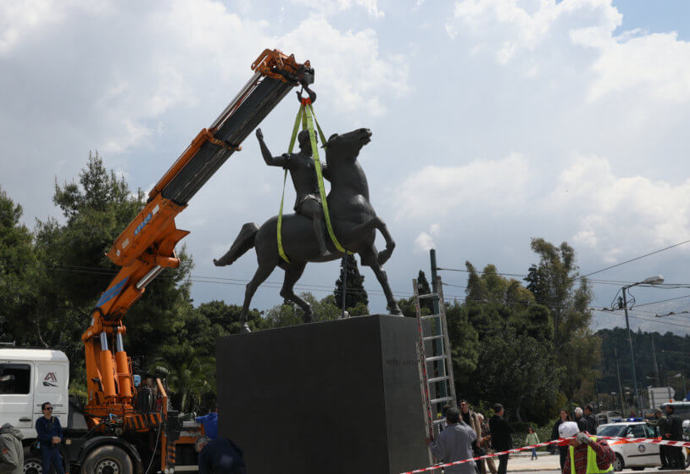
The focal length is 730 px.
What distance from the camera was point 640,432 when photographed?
71.4 feet

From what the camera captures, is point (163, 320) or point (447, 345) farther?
point (163, 320)

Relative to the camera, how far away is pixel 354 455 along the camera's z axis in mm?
9862

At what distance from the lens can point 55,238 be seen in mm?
26631

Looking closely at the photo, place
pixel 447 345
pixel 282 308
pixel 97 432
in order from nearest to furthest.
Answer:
1. pixel 447 345
2. pixel 97 432
3. pixel 282 308

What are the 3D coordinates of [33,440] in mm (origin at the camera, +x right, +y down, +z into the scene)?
(-6526, 4257, 14735)

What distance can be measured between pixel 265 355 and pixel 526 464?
1661 cm

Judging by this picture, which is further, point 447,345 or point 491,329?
point 491,329

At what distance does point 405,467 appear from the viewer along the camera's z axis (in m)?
9.93

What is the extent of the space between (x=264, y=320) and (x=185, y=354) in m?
19.6

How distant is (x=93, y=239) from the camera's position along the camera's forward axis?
2562 centimetres

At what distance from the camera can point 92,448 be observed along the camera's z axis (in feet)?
47.3

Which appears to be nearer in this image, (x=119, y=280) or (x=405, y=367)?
(x=405, y=367)

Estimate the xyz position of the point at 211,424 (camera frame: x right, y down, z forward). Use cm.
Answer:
(-267, 375, 1437)

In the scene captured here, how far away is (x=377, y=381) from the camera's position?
9875 mm

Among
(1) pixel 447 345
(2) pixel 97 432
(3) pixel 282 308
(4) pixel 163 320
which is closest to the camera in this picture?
(1) pixel 447 345

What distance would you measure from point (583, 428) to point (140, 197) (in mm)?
21895

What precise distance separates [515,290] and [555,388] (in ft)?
43.5

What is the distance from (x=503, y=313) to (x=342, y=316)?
45460mm

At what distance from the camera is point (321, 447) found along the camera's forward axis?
1021cm

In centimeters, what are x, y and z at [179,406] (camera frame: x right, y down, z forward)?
(-726, 742, 3135)

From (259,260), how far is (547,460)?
19550 mm

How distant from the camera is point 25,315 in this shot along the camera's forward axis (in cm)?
2846
